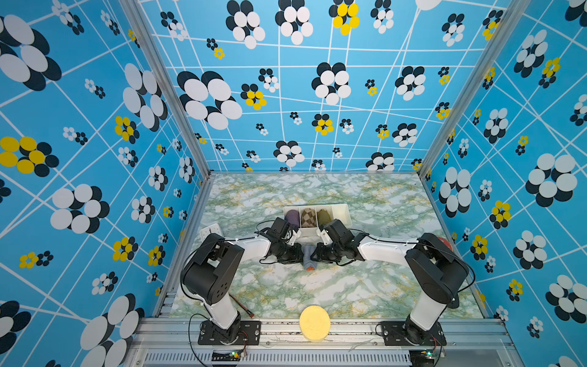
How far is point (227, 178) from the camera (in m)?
1.201
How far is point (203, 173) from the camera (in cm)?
122.9
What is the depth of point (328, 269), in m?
0.894
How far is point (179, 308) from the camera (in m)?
0.807
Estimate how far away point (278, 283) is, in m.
0.861
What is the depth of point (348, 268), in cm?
89.4
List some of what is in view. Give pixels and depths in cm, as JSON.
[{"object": "grey blue striped sock", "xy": [309, 265], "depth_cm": 86.0}, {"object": "purple rolled sock", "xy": [292, 216], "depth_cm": 99.7}, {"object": "white divided storage box", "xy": [309, 219], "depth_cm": 97.5}, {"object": "red black cable", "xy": [251, 315], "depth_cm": 78.6}, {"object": "olive green rolled sock", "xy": [323, 216], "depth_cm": 99.0}, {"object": "yellow round sponge", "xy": [315, 321], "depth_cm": 74.6}]
